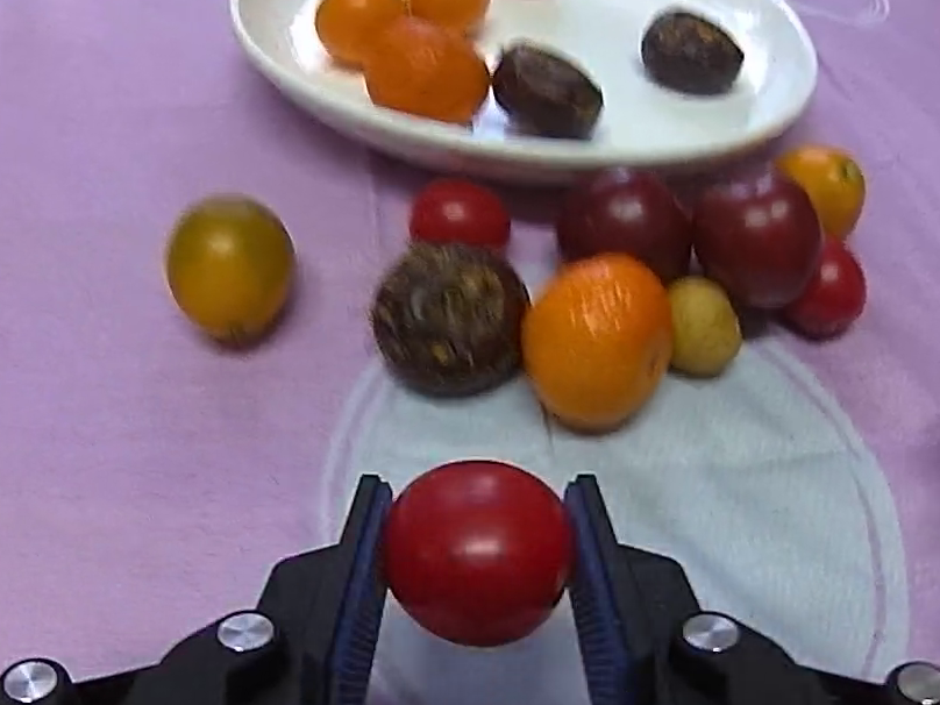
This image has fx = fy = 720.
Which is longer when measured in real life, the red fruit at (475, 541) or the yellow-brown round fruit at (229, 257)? The yellow-brown round fruit
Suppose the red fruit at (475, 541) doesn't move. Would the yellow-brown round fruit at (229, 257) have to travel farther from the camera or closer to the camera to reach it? Closer
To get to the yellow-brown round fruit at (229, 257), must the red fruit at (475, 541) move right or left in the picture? Left
